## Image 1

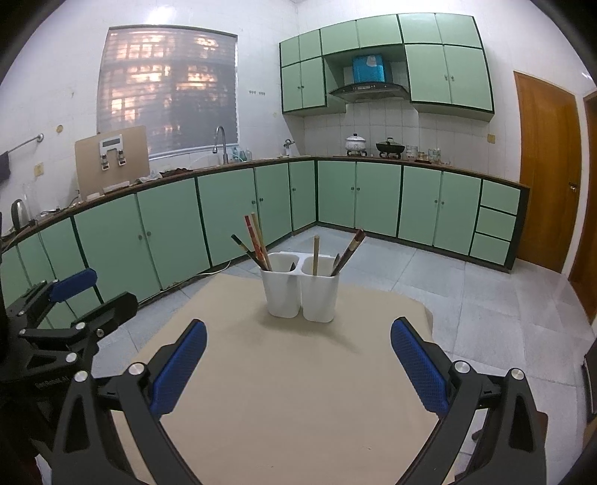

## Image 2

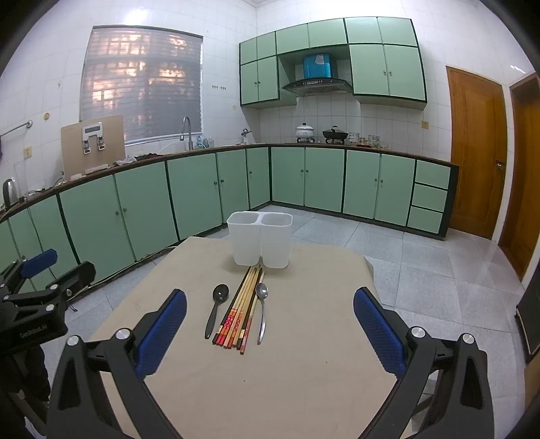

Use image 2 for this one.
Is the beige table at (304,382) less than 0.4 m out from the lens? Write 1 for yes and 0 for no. 1
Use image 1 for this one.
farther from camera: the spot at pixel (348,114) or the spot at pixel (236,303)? The spot at pixel (348,114), it's more distant.
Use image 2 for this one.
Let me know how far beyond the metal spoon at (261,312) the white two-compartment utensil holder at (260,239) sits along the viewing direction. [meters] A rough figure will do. Estimated 0.1 m.
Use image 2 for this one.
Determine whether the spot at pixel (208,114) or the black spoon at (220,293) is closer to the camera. The black spoon at (220,293) is closest.
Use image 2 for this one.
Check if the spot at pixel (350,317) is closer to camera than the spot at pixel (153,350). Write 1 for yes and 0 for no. 0
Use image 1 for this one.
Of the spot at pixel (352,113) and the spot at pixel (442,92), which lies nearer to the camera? The spot at pixel (442,92) is closer.
